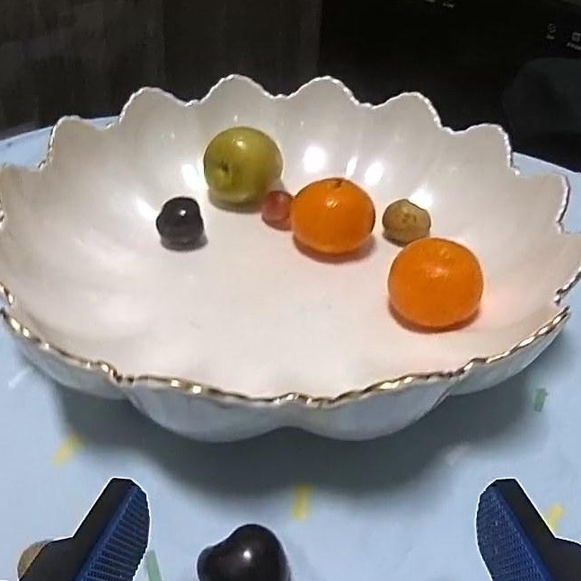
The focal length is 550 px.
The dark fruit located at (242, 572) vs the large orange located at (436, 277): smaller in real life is the dark fruit.
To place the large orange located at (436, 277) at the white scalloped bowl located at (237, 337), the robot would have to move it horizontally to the left in the image.
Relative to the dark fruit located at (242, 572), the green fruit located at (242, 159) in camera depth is farther.
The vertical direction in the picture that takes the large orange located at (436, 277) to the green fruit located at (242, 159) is up.
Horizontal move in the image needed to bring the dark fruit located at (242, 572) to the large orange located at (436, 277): right.
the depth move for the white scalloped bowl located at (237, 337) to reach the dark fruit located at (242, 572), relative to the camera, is closer
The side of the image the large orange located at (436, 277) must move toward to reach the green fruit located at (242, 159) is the left.
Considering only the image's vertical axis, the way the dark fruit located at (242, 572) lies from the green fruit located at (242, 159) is down.
